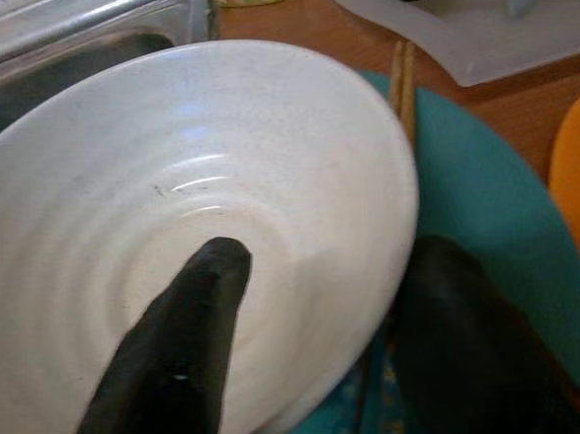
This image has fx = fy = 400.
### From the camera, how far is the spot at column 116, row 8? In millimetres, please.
414 mm

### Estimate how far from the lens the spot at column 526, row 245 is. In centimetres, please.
12.0 cm

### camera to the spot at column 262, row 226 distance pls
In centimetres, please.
15.6 cm

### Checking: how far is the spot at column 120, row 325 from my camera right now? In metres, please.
0.149 m

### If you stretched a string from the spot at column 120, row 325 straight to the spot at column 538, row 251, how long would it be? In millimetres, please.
145 mm

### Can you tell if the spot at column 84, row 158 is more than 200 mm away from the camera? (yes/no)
No

